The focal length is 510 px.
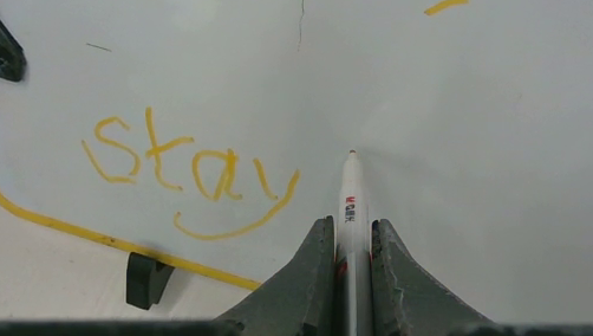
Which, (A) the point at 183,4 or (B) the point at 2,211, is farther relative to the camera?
(B) the point at 2,211

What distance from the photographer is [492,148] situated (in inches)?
8.13

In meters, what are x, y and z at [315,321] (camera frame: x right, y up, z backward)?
(0.003, -0.024, -0.081)

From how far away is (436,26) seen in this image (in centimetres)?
19.3

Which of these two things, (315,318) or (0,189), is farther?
(0,189)

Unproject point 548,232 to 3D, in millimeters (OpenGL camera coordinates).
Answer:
(112, -29, -214)

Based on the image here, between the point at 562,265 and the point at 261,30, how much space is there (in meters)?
0.17

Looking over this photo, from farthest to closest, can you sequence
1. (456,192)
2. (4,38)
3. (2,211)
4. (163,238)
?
(2,211)
(163,238)
(4,38)
(456,192)

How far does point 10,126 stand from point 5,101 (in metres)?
0.01

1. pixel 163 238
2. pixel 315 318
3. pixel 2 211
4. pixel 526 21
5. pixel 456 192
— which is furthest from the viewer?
pixel 2 211

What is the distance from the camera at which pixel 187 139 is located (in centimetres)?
24.8

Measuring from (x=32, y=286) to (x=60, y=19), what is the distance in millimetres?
146

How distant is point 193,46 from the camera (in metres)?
0.23

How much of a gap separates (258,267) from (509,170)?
13.5 centimetres

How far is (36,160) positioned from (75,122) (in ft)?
0.12

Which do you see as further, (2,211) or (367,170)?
(2,211)

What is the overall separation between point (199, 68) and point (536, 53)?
141 millimetres

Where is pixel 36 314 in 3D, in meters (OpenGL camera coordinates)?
(-0.137, -0.078, -0.288)

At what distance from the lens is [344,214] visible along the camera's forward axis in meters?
0.16

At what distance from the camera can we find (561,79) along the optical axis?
0.19m

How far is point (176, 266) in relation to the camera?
11.16 inches

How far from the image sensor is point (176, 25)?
22.5cm

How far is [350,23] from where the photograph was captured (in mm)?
203
